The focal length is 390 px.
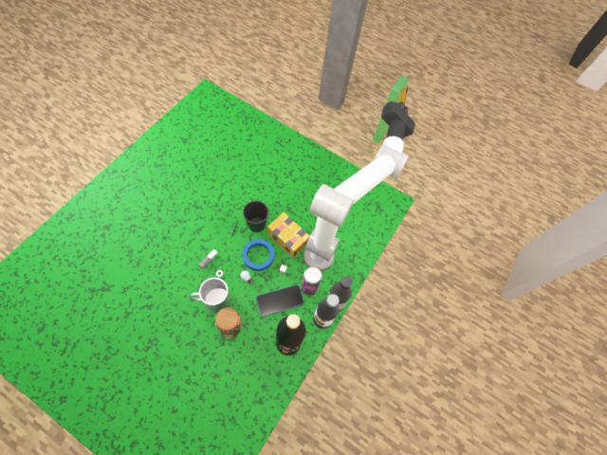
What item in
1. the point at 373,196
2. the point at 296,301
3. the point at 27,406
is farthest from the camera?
the point at 27,406

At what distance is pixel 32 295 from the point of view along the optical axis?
117.5 cm

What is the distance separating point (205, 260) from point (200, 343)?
25.6cm

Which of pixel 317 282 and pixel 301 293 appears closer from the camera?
pixel 317 282

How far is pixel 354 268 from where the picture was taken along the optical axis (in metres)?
1.29

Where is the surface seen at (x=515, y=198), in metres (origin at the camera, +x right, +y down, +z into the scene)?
(1.335, -0.182, 2.446)

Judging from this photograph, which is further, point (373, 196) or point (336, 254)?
point (373, 196)

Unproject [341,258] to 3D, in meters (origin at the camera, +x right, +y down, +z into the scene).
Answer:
(0.129, 0.103, 1.301)

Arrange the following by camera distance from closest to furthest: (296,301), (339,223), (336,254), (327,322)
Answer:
(339,223)
(327,322)
(296,301)
(336,254)

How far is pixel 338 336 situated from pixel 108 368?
45.92 inches

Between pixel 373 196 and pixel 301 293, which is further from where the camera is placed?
pixel 373 196

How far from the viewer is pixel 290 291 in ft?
4.04

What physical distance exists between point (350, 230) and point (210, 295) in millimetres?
515

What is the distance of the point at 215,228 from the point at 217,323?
14.08 inches

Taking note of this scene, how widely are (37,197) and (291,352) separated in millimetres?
1924

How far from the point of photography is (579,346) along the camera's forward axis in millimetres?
2067

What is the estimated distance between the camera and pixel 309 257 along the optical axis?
4.122 feet

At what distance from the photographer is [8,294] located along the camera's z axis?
1.17 m

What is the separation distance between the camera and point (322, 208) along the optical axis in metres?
0.89

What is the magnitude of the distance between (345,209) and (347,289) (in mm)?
265

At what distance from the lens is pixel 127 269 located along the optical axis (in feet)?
4.04

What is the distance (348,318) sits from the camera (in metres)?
2.04

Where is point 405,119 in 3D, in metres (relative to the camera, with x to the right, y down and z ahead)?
(0.308, -0.325, 1.174)
